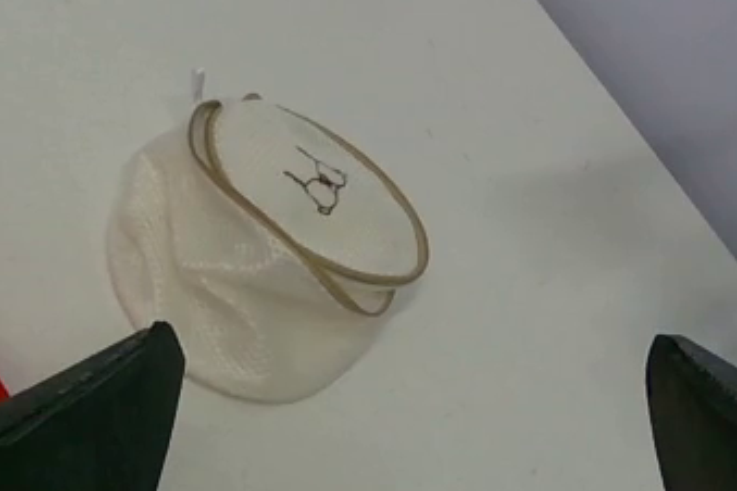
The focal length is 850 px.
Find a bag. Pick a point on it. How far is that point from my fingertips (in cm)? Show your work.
Where the fingertips would meet: pixel (410, 348), depth ≈ 14.9 cm
Bag: pixel (261, 240), depth ≈ 46.5 cm
Forward = object depth − fingertip depth = 46.5 − 14.9 = 31.6 cm
Right of the fingertips ≈ -9.4 cm
Down from the fingertips ≈ -2.1 cm
Straight-line distance = √(forward² + right² + down²) = √(31.6² + (-9.4)² + (-2.1)²) = 33.0 cm
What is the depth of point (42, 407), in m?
0.104
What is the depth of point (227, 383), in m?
0.458
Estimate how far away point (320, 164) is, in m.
0.545
